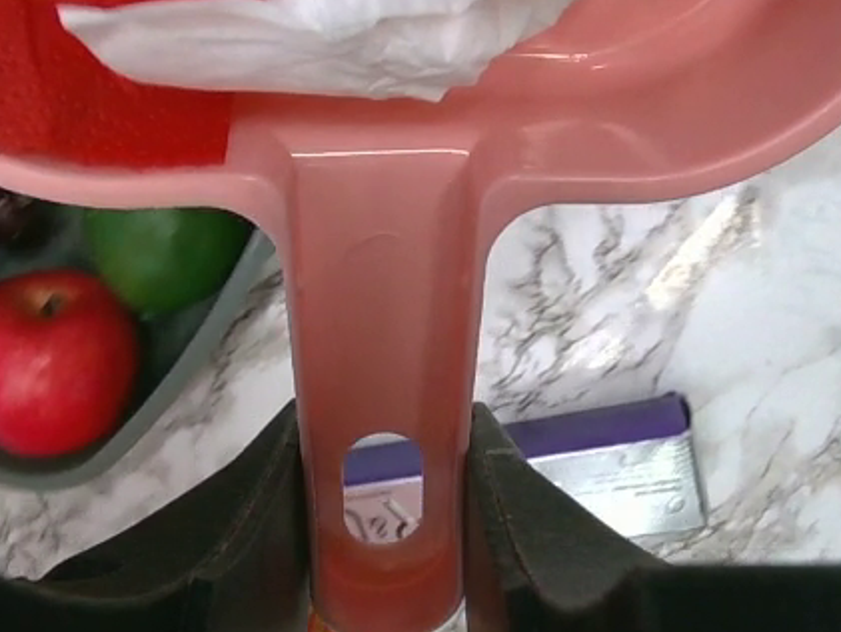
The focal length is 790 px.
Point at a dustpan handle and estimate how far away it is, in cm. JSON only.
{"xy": [382, 261], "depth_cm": 10.3}
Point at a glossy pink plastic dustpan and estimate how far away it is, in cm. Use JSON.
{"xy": [688, 75], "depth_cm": 11.1}
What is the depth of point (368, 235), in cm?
10.2
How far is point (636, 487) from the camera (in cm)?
32.8
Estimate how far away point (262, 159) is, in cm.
9.6
